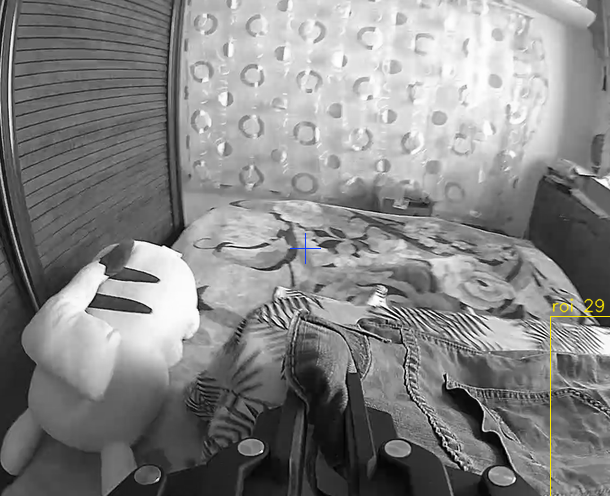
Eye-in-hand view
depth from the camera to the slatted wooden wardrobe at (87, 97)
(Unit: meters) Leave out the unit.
0.57
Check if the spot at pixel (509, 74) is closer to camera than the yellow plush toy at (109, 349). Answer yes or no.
No.
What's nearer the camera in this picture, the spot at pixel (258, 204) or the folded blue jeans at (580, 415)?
folded blue jeans at (580, 415)
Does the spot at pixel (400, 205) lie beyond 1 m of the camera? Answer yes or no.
Yes.
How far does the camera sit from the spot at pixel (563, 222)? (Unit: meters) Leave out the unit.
1.58
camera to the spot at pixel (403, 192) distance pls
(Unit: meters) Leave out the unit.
1.91
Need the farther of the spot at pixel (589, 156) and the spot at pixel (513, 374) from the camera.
spot at pixel (589, 156)
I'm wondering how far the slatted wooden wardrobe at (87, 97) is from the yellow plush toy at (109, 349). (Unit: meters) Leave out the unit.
0.56
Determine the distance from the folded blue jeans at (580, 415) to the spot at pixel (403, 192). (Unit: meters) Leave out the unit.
1.82
